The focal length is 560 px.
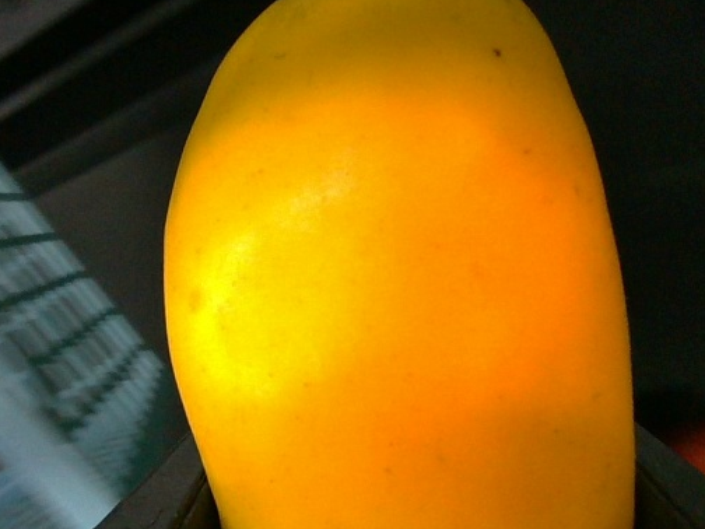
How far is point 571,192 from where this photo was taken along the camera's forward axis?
0.064 m

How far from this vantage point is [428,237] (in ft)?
0.199

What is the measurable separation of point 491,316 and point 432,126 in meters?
0.022

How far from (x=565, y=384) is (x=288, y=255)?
3.4cm

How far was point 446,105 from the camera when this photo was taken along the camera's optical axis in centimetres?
6.2

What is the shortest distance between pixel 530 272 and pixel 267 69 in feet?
0.131

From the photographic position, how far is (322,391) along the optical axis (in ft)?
0.200

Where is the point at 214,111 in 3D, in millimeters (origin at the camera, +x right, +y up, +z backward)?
(-18, 20, -72)

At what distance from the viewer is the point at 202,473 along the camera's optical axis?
7.3 centimetres

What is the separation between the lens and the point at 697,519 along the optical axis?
0.213 feet

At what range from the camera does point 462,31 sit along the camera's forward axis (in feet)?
0.217

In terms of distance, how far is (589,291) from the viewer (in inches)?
2.52

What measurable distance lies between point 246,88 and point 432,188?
27 millimetres

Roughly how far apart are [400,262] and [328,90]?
0.071 feet

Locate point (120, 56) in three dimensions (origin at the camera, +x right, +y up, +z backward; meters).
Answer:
(-0.237, 0.213, -0.569)

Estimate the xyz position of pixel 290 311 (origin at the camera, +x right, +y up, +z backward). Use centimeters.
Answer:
(-0.7, -0.5, -6.2)

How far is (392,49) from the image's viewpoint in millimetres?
65

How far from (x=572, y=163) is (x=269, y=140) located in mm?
36
